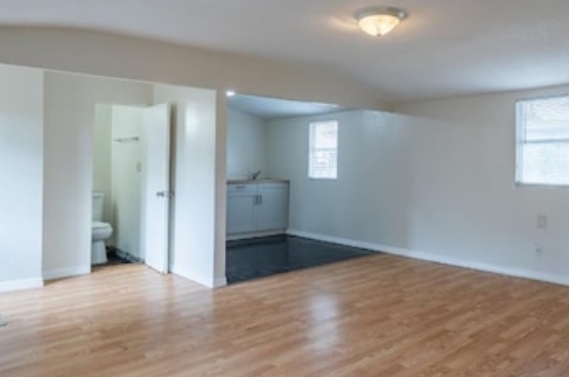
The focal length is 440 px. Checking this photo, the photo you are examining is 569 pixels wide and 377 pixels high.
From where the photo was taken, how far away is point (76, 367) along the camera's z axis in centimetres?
298

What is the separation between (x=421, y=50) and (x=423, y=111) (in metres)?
1.97

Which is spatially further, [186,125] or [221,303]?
[186,125]

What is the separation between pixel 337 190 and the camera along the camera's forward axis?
7.10 metres

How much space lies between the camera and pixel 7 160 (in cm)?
465

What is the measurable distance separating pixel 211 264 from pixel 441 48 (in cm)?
305

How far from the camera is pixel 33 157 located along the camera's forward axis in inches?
187

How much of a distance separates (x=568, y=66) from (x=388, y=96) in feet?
7.75

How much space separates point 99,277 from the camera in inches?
204

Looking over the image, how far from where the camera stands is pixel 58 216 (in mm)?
5089

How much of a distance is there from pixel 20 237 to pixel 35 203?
0.35 metres

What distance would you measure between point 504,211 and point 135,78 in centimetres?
410

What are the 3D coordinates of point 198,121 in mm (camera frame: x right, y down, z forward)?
(-871, -732, 4870)

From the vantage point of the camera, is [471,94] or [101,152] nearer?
[471,94]

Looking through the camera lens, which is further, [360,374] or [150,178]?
[150,178]

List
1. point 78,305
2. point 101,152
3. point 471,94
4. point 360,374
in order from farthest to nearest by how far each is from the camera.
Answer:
point 101,152 → point 471,94 → point 78,305 → point 360,374

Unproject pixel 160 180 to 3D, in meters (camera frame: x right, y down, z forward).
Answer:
(-1.37, -0.12, 5.37)

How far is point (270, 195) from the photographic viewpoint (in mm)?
7874

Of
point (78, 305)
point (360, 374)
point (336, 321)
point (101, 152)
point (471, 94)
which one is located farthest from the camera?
point (101, 152)

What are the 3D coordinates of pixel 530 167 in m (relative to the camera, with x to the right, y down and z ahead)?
(2.81, -0.24, 4.67)

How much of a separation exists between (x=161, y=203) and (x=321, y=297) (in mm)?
2225

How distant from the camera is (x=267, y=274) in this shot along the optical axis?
520cm

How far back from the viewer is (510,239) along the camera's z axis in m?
4.83
